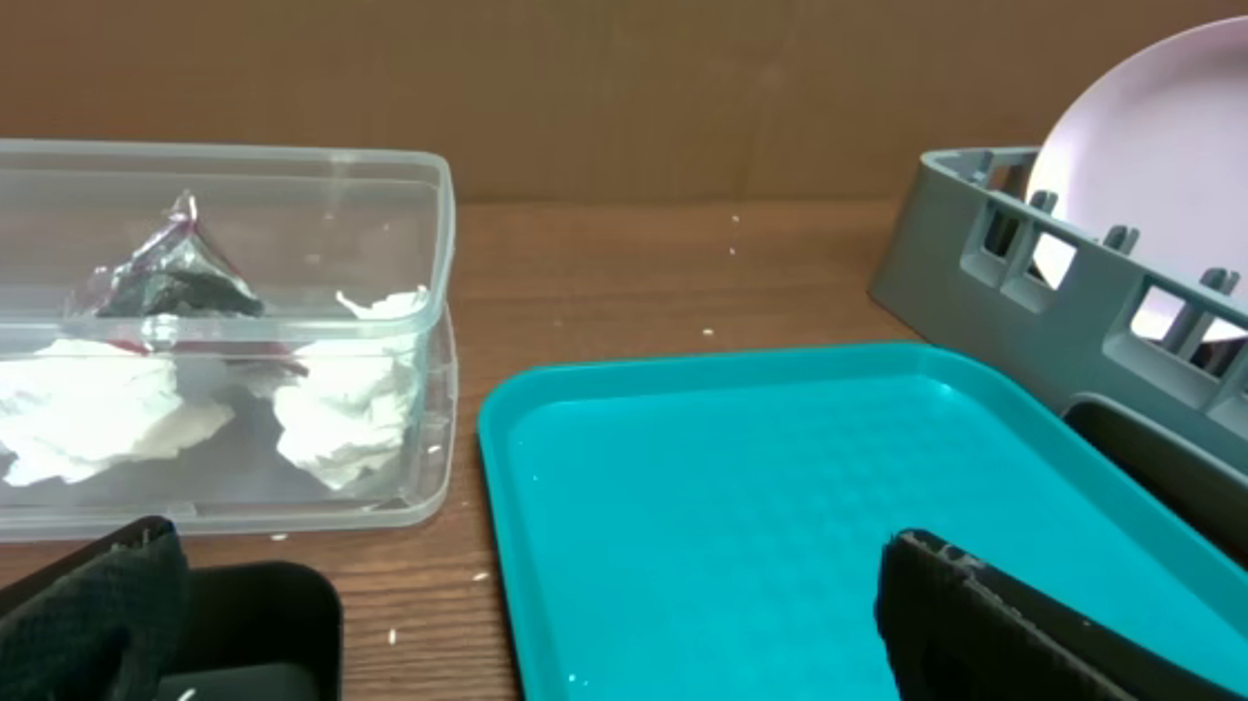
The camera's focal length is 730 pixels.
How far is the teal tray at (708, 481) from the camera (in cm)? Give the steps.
True span ≈ 30.3 cm
Edges: (495, 528), (1174, 517)
Span in pixels = sqrt((1174 - 495)^2 + (528 - 517)^2) = 679 px
Distance = focal length * true span / span in pixels = 730 * 30.3 / 679 = 32.6 cm
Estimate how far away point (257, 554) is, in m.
0.293
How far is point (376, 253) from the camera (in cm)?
42.9
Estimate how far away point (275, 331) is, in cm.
25.0
